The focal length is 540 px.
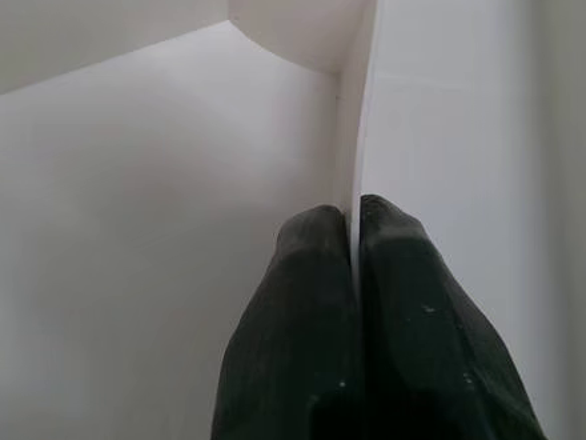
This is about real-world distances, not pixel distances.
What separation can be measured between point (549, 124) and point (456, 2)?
0.042 m

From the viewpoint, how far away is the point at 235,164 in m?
0.128

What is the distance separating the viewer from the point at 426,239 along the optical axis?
75mm

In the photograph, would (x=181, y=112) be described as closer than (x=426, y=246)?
No

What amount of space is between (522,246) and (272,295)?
0.303 feet

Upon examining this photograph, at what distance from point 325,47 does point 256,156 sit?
3.2cm

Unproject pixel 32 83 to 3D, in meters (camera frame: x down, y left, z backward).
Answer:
(-0.034, 0.065, -0.133)

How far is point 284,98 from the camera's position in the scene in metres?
0.137

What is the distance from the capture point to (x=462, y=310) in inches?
2.56

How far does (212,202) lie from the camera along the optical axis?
0.125m

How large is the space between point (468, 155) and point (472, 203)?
1.2 cm

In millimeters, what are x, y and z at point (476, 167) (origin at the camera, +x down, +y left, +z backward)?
(-13, -45, -133)

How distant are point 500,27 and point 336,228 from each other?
0.317 ft

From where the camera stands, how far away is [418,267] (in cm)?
6.8

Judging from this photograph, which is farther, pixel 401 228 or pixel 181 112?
pixel 181 112

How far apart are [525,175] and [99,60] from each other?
0.363 ft

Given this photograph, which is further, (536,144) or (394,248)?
(536,144)

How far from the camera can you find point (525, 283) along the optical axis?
128 mm

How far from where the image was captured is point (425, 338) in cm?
6.0

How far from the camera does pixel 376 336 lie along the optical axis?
64mm

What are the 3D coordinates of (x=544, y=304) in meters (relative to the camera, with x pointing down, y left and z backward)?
(0.020, -0.059, -0.127)
